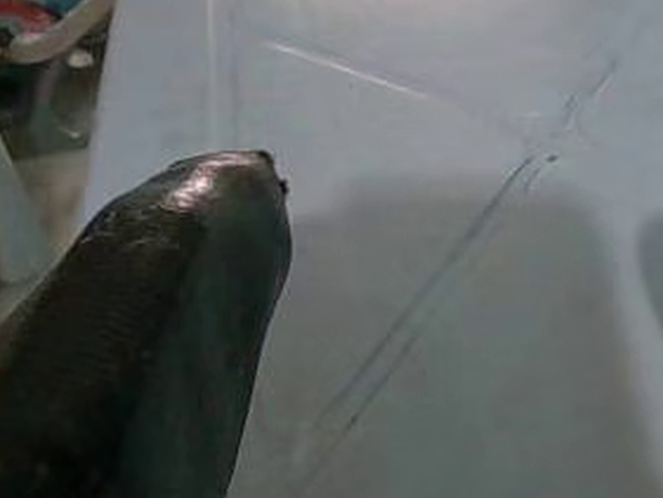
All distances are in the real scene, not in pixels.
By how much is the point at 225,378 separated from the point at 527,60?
15.9 cm

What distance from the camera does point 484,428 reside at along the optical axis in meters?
0.14

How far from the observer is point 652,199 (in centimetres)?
17.5

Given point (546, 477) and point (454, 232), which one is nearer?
point (546, 477)

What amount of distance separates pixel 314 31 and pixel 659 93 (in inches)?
3.59

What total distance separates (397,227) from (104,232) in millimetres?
105

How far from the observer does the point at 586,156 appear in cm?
18.9

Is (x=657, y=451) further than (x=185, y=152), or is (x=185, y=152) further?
(x=185, y=152)

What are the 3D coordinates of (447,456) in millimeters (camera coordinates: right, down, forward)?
(17, 30, 139)

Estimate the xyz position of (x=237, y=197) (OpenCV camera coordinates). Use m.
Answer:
(-0.009, -0.005, 0.092)

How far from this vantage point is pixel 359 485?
0.450ft

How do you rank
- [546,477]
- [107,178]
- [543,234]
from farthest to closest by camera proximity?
[107,178], [543,234], [546,477]

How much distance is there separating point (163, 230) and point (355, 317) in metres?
0.09

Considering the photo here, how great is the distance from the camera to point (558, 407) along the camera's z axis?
142 mm

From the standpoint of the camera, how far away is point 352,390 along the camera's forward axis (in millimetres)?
151

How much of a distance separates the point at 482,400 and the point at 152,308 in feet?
0.28

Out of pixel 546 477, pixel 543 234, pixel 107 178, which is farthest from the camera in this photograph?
pixel 107 178

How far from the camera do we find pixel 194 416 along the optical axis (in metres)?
0.08

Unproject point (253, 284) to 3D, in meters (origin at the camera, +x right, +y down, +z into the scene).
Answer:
(-0.007, 0.003, 0.096)

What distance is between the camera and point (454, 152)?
7.74 inches

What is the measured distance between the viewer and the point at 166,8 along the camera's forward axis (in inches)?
10.64

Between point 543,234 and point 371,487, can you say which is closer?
point 371,487
